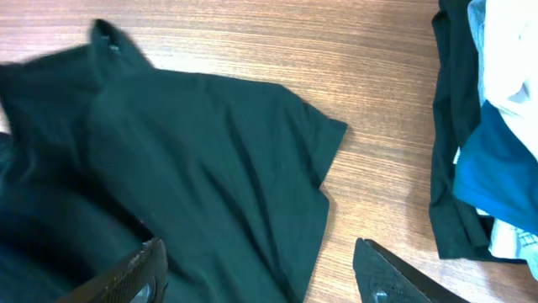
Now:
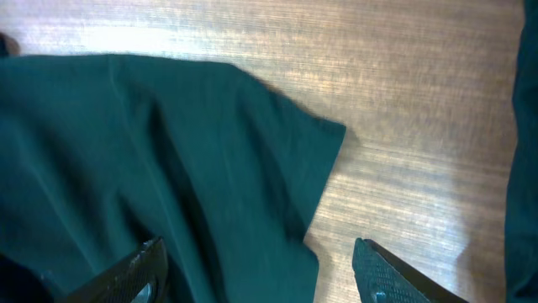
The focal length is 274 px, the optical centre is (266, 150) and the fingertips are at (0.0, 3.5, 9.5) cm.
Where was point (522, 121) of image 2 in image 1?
[436, 117]
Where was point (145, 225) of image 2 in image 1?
[217, 183]
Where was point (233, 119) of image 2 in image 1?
[280, 118]
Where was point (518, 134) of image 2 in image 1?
[435, 124]
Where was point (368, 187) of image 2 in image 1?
[356, 156]
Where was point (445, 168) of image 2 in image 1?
[399, 145]
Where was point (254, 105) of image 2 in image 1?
[293, 110]
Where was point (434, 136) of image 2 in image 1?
[393, 127]
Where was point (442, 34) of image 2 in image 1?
[398, 70]
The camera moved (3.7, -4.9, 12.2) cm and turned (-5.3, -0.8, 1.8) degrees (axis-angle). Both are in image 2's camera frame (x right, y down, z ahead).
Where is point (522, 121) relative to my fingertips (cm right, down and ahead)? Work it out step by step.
Same point in image 1: (436, 117)
Lens distortion: small
Without the rotation = (436, 117) rotated by (5.3, 0.8, -1.8) degrees = (443, 85)
Shift in x = 443 - 522 = -79 px
Pixels from centre = 443 - 266 = 177 px
Depth = (focal length * move right - pixels from centre * move ahead) / shift = (274 * 3.7 - 177 * 12.2) / (-79) = (1013.8 - 2159.4) / (-79) = -1145.6 / (-79) = 14.5 cm
Right of the camera ≈ 13.7 cm
Down from the camera ≈ -1.6 cm
Offset = (right, down, depth) - fingertips = (13.7, -1.6, 14.5) - (0.0, 3.5, 9.5) = (13.7, -5.1, 5.0) cm
Between the fingers? no
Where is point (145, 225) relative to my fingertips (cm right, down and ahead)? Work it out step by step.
Same point in image 1: (217, 183)
Lens distortion: small
Without the rotation = (217, 183) rotated by (5.3, 0.8, -1.8) degrees = (222, 159)
Shift in x = 222 - 145 = 77 px
Pixels from centre = 222 - 266 = -44 px
Depth = (focal length * move right - pixels from centre * move ahead) / shift = (274 * 3.7 - (-44) * 12.2) / 77 = (1013.8 - (-536.8)) / 77 = 1550.6 / 77 = 20.1 cm
Right of the camera = (x - centre x) * depth / focal length = (145 - 266) * 20.1 / 274 = -8.9 cm
Down from the camera = (y - centre y) * depth / focal length = (225 - 150) * 20.1 / 274 = 5.5 cm
Offset = (right, down, depth) - fingertips = (-8.9, 5.5, 20.1) - (0.0, 3.5, 9.5) = (-8.9, 2.0, 10.6) cm
Between the fingers? no
